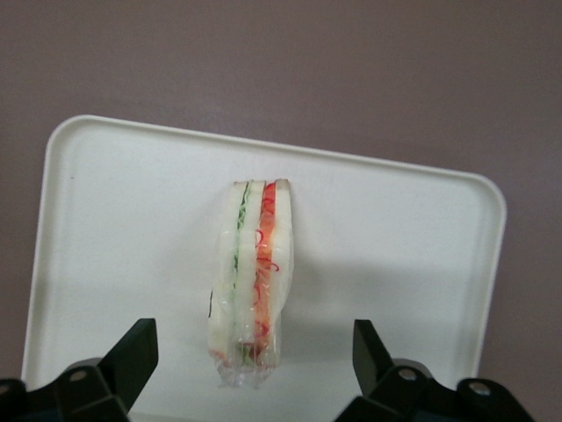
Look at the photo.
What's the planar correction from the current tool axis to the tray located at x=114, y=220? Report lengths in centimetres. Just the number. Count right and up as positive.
[-12.9, 2.8]

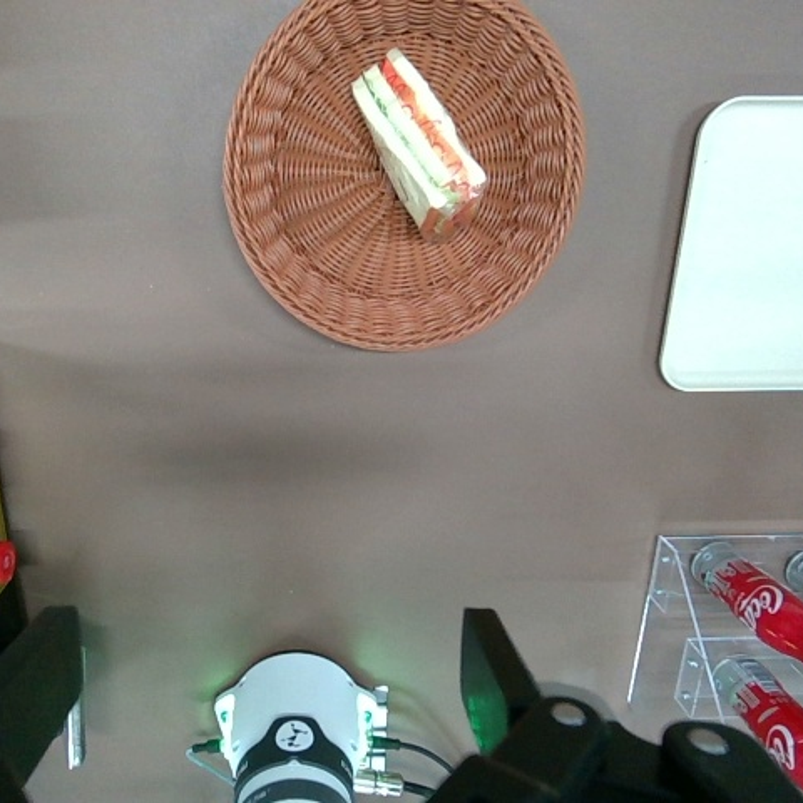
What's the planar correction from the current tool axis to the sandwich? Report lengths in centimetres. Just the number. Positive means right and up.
[8.5, 19.9]

